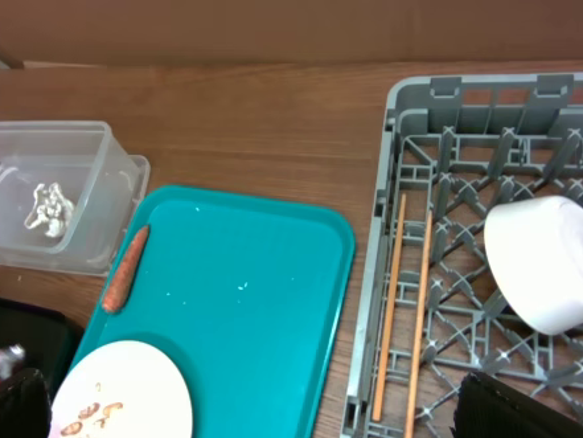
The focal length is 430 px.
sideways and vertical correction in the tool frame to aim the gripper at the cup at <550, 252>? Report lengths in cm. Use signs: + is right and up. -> [22.8, -7.5]
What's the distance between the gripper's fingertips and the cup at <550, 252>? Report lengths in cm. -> 32.7
